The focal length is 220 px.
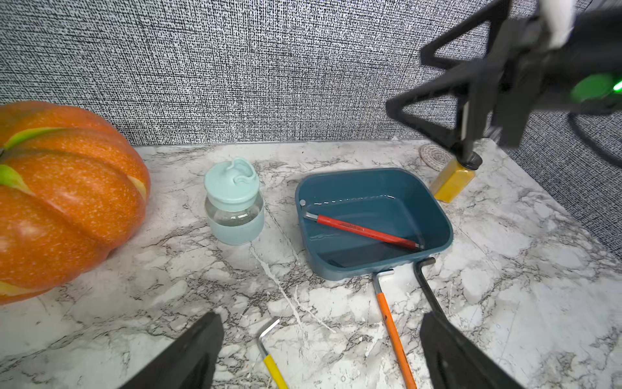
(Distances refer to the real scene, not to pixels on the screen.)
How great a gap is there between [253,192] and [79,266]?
0.629ft

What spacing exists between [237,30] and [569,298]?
718 mm

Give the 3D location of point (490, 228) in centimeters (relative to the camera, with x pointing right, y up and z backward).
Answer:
(35.5, -5.8, -44.6)

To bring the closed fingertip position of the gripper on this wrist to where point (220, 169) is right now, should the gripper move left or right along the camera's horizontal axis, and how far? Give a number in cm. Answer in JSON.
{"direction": "left", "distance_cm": 12.2}

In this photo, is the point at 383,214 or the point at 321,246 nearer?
the point at 321,246

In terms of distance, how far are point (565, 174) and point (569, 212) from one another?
0.303 feet

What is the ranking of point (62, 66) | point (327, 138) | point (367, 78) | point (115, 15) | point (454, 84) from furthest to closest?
point (327, 138), point (367, 78), point (62, 66), point (115, 15), point (454, 84)

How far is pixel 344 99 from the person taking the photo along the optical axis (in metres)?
0.499

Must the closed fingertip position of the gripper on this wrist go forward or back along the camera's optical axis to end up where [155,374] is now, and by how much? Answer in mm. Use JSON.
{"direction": "back", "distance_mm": 33}

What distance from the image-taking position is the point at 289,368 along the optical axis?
0.833ft

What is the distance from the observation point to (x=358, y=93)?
19.74 inches

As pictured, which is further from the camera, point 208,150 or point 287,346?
point 208,150

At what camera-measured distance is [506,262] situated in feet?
1.315

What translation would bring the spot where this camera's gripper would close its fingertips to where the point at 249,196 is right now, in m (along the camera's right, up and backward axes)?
(-0.085, 0.052, -0.175)

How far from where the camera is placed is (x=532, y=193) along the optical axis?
0.545m

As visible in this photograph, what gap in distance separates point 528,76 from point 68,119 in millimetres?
445

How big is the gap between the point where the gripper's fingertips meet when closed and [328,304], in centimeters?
22.6

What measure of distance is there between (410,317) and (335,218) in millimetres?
179

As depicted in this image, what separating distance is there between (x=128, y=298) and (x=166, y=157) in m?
0.241

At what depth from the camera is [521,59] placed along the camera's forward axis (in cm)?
14.8

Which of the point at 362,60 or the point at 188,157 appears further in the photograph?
the point at 362,60

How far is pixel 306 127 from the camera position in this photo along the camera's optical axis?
0.520m

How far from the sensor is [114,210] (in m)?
0.240

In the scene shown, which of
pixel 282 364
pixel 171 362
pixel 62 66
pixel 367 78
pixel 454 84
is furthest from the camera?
pixel 367 78

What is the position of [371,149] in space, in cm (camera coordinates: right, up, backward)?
(13.0, 11.0, -52.9)

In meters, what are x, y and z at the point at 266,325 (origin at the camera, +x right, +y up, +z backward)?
(-0.065, -0.151, -0.275)

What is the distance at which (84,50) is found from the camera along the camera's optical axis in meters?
0.330
